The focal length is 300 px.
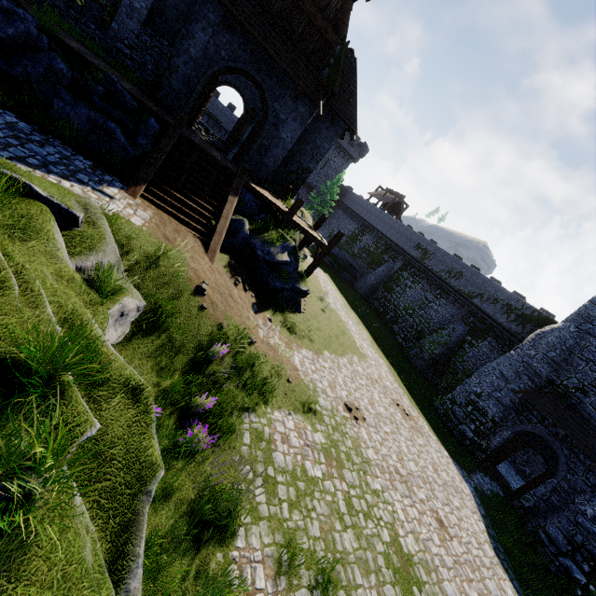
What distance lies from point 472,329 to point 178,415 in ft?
90.1

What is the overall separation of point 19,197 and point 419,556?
13.0 m

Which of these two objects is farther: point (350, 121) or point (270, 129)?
point (350, 121)

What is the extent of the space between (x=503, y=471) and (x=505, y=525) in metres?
8.43

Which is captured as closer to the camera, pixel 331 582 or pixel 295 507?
pixel 331 582

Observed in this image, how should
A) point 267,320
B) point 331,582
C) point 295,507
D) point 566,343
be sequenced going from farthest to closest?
1. point 566,343
2. point 267,320
3. point 295,507
4. point 331,582

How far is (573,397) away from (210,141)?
1188 inches

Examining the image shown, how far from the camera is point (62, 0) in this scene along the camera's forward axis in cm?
1308

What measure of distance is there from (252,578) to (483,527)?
12.5m

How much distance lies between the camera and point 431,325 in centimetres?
3045

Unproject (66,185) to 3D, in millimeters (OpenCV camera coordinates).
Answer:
(-5702, -2780, 7342)

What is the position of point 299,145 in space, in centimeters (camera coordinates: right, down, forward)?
(11, -948, 1860)

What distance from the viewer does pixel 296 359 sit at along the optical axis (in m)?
12.8

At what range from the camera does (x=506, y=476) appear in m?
21.6

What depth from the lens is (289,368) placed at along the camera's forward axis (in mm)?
11816

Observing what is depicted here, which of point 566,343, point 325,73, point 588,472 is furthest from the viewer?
point 566,343

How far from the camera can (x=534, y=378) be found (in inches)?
754

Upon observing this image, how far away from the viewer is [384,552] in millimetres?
7888

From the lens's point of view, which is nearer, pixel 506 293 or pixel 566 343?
pixel 566 343

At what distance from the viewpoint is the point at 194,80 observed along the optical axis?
1340cm

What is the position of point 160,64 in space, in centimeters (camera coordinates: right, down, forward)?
(-689, -1170, 1496)

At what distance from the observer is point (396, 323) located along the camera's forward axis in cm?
3396

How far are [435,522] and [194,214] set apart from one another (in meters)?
13.9
